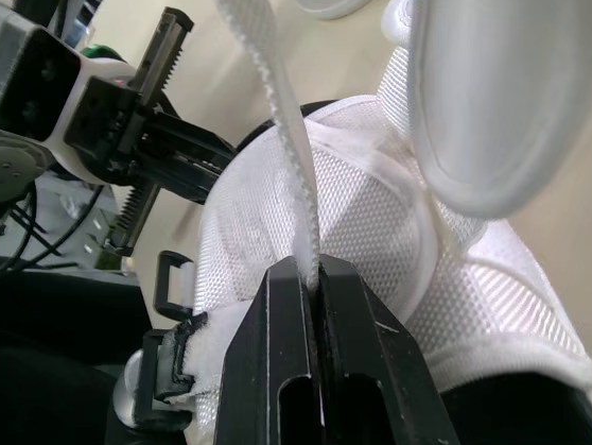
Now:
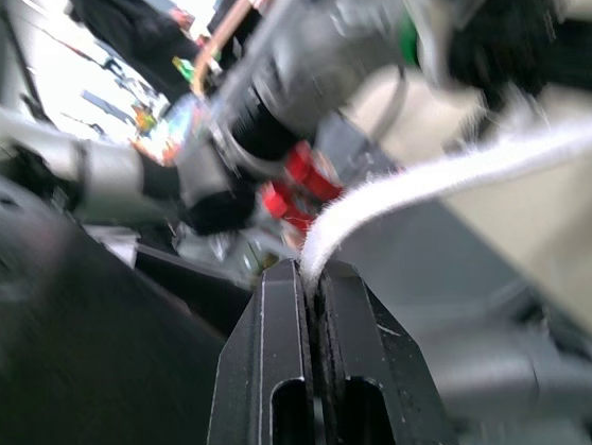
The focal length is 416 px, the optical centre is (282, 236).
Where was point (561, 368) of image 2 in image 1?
hidden
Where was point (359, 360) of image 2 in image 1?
on the gripper
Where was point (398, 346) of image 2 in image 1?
on the gripper
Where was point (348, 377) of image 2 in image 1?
on the gripper
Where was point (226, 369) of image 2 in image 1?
on the gripper
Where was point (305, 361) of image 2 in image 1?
on the gripper
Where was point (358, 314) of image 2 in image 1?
on the gripper
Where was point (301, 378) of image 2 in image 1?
on the gripper
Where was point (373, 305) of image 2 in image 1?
on the gripper
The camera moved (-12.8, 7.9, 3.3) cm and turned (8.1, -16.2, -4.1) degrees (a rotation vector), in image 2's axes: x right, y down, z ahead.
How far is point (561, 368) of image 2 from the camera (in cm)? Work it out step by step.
Same point in image 1: hidden, so can't triangulate
Depth ≈ 36.6 cm
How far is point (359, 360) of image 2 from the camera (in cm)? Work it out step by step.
Same point in image 1: it moves with the camera, so can't triangulate
Depth ≈ 6.3 cm
